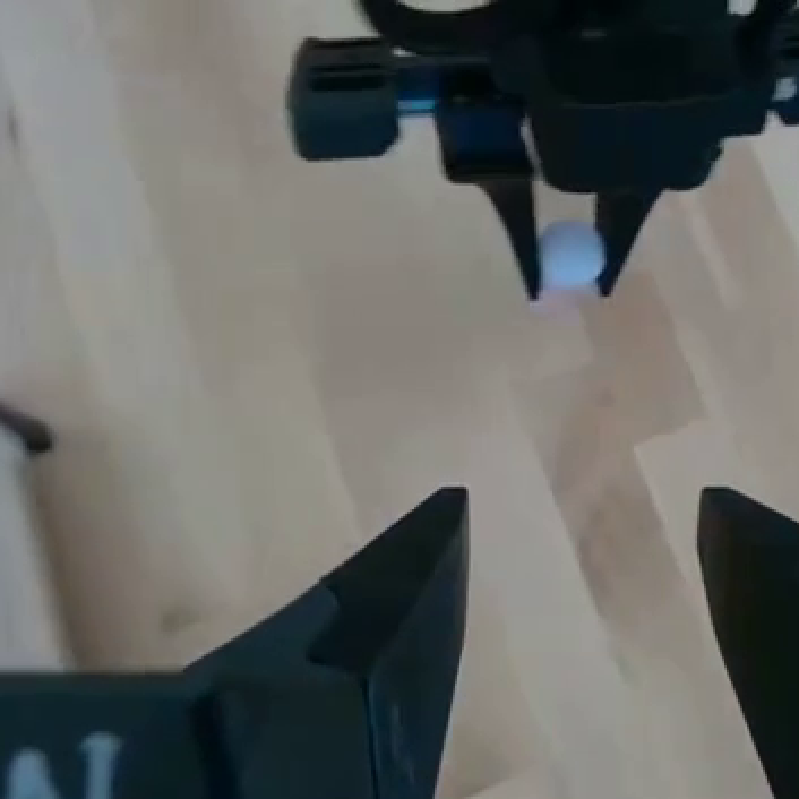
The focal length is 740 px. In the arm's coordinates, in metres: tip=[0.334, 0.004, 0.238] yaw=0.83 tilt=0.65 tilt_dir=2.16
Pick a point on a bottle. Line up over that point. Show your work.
Bottle: pixel (569, 254)
Spot straight below the gripper: (437, 582)
Gap right in the picture ≈ 0.037 m
Gap up in the picture ≈ 0.119 m
Picture right, in the arm's axes = (cos(yaw), sin(yaw)) = (cos(0.83), sin(0.83)) = (0.675, 0.738)
Picture up, in the arm's axes = (-sin(yaw), cos(yaw)) = (-0.738, 0.675)
Move = gap right * picture right + gap up * picture up = 0.037 * (0.675, 0.738) + 0.119 * (-0.738, 0.675) = (-0.063, 0.108) m
Goal = tip + move = (0.334, 0.004) + (-0.063, 0.108) = (0.271, 0.112) m
Distance to move = sqrt((-0.063)^2 + 0.108^2) = 0.125 m
Already lined up (within 0.02 m)? 0.125 >= 0.02, so no
